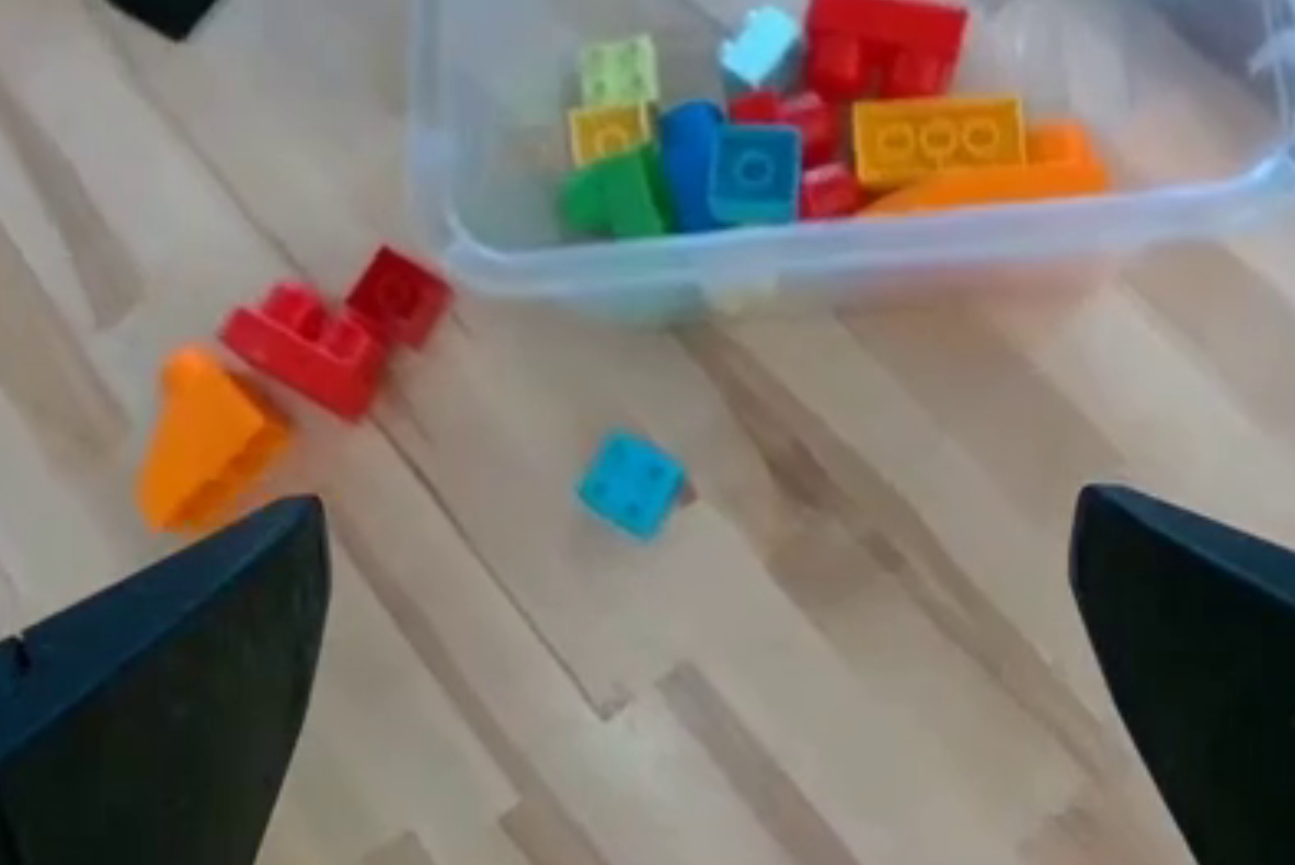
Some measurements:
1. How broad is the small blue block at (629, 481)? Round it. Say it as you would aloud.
Four centimetres
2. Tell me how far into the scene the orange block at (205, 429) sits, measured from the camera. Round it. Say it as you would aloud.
Forty-four centimetres
